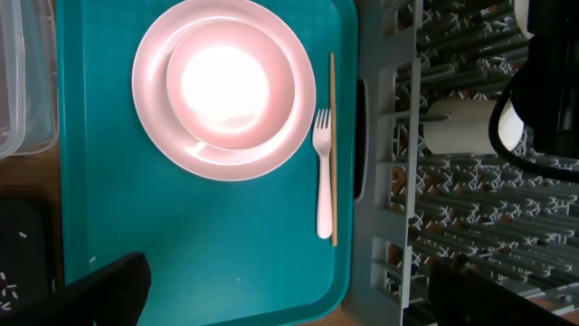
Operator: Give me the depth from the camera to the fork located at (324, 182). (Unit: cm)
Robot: 36.2 cm
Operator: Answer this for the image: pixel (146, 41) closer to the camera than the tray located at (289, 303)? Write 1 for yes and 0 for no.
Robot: 1
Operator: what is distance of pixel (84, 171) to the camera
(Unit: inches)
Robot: 10.8 in
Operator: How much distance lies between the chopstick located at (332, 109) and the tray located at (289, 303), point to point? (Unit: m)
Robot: 0.248 m
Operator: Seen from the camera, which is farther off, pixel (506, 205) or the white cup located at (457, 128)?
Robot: pixel (506, 205)
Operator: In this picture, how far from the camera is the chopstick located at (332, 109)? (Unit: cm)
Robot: 36.4 cm
